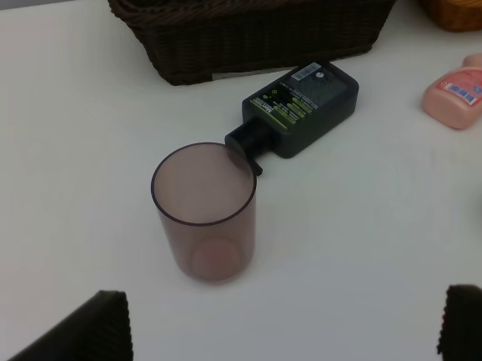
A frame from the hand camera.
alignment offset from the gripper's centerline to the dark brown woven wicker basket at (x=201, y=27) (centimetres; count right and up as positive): [-6.5, 2.3]
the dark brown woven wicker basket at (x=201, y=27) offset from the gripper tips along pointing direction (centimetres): 38.3
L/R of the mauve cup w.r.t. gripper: left
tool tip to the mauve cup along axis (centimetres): 24.4
